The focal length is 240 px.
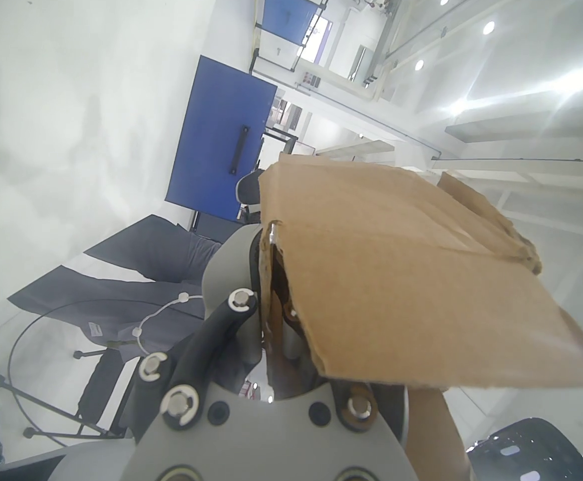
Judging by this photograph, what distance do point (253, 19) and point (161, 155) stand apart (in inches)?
251.50

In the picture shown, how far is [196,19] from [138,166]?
0.305 metres

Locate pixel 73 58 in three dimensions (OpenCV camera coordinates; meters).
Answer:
(-0.181, -0.153, 0.174)

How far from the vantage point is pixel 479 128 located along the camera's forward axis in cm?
517.6

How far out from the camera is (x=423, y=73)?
18.571ft

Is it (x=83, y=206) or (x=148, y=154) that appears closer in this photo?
(x=83, y=206)

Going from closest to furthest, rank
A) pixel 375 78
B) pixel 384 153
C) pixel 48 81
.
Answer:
1. pixel 48 81
2. pixel 375 78
3. pixel 384 153

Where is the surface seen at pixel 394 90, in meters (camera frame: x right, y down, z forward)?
(2.751, -4.022, 6.594)

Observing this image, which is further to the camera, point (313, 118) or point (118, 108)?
point (313, 118)

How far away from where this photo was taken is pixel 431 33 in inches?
200.43

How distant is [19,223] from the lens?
17.0cm

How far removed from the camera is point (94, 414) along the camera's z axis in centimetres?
101.7

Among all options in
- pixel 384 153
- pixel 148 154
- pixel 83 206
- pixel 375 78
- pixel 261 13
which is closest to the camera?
pixel 83 206

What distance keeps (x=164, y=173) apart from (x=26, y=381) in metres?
1.463

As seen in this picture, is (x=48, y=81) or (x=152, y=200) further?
(x=152, y=200)

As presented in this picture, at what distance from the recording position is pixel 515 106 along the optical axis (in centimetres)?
419.3

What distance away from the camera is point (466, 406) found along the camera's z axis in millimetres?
3626

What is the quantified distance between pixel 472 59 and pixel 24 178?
6.663 m

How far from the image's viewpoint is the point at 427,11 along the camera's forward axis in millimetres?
5001

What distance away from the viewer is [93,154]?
0.807 ft

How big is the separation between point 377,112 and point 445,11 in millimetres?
2393

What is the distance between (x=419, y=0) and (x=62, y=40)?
7.728 metres

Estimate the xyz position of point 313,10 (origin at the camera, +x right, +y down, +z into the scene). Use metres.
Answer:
(0.399, -4.023, 4.125)
